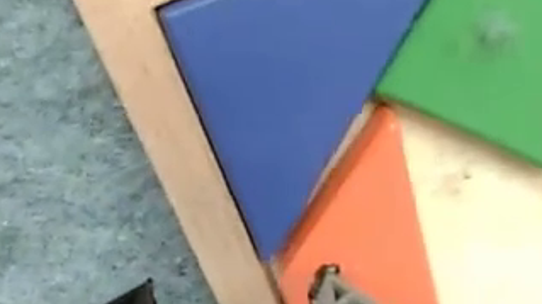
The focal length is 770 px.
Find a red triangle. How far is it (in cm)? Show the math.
Position in the image: (359, 228)
Edges: (280, 257), (418, 226)
Size in pixels = √((418 − 280)² + (257 − 226)²) = 141 px
Physical size ≈ 2.3 cm
Distance = focal length × physical size / size in pixels = 770 × 2.3 / 141 = 12.6 cm
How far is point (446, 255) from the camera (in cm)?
13.8
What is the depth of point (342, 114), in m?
0.117
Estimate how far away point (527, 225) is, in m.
0.134
